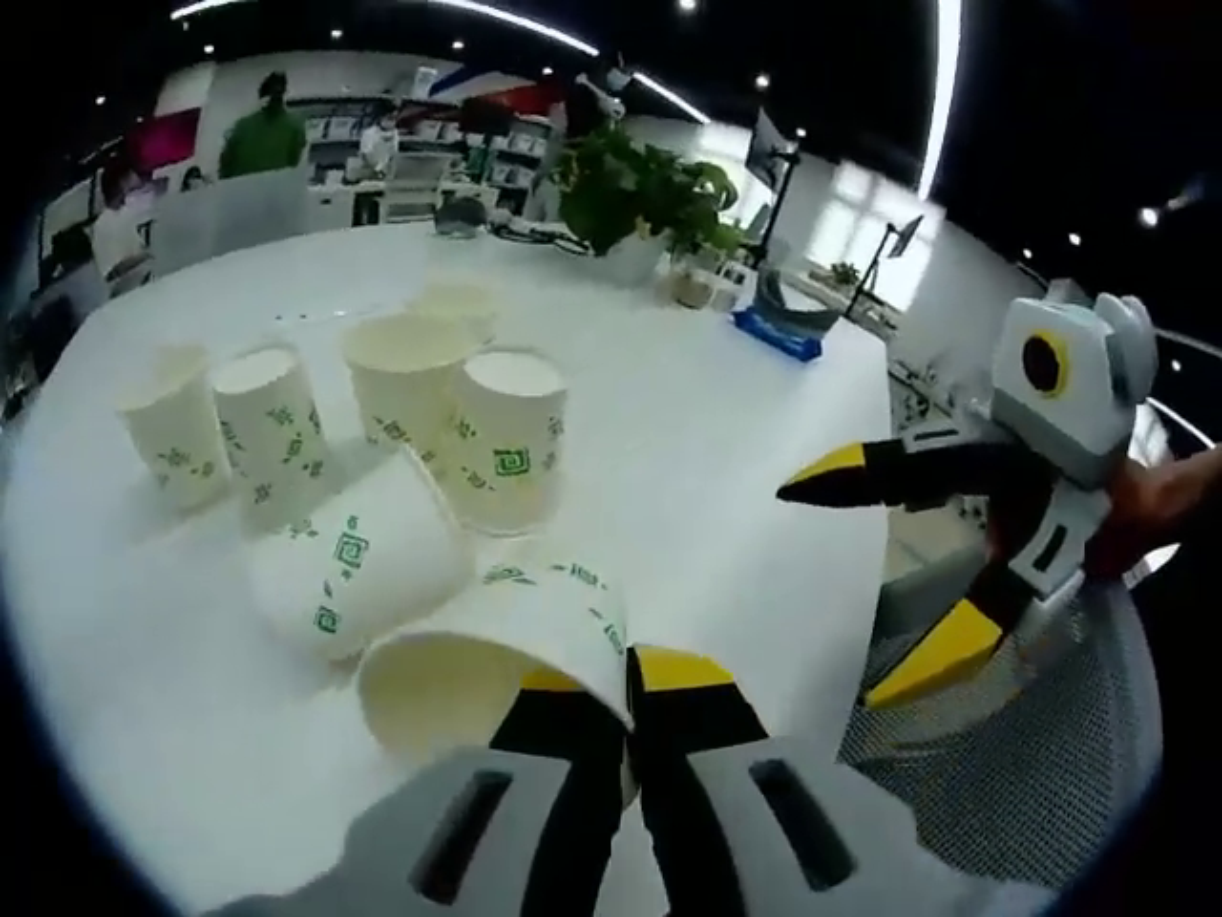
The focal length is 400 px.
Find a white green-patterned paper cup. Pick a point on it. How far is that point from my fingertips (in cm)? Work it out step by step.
Where the fingertips would meet: pixel (612, 613), depth ≈ 12.4 cm
White green-patterned paper cup: pixel (506, 425), depth ≈ 17.8 cm
Ahead = object depth − fingertip depth = 17.8 − 12.4 = 5.4 cm
Right of the fingertips ≈ -4.9 cm
Down from the fingertips ≈ -6.5 cm
Total distance = √(ahead² + right² + down²) = √(5.4² + (-4.9)² + (-6.5)²) = 9.8 cm
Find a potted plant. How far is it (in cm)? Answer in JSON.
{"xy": [634, 201], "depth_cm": 60.0}
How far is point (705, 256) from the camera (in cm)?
67.4
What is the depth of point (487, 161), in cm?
319.4
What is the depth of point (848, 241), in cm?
425.8
